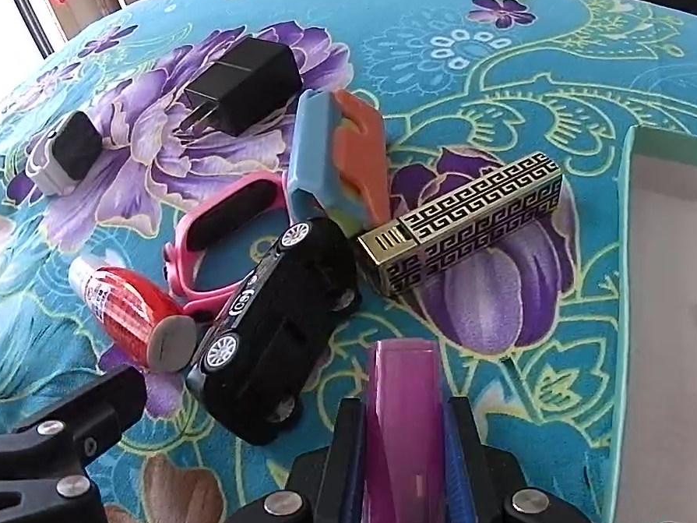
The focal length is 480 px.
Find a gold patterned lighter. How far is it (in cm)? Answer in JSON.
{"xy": [463, 230], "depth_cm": 15.8}
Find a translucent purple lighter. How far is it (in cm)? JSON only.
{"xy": [403, 456], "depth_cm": 11.0}
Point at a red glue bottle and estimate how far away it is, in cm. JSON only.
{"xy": [132, 312], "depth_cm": 14.0}
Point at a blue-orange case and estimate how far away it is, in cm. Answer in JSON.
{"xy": [335, 160], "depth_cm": 16.3}
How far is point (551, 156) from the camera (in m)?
0.194
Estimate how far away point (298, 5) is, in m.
0.310
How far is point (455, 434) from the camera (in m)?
0.101
